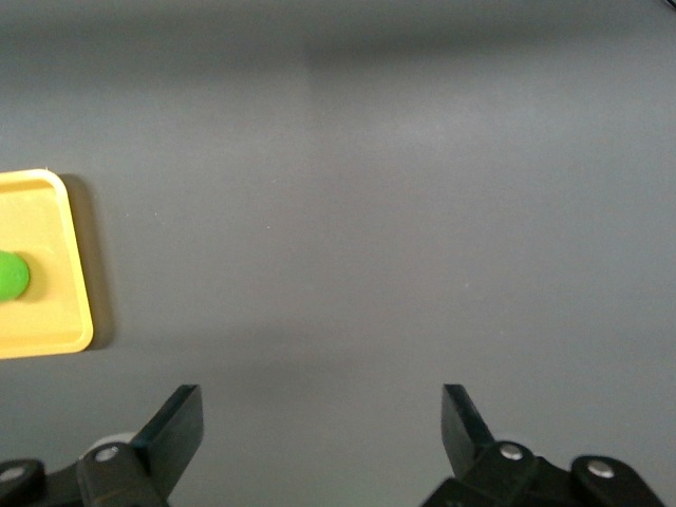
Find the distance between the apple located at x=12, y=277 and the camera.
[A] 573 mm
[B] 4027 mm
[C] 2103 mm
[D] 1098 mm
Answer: A
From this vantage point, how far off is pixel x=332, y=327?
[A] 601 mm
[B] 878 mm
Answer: A
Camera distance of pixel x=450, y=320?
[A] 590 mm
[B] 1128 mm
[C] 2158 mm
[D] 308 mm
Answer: A
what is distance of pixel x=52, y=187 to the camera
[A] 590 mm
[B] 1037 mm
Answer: A
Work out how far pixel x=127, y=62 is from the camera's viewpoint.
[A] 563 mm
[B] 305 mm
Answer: A
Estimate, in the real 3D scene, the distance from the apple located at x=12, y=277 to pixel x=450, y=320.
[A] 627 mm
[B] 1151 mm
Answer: A
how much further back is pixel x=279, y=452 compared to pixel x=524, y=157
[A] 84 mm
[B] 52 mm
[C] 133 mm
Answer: A
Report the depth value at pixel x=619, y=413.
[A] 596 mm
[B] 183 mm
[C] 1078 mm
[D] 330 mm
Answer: A
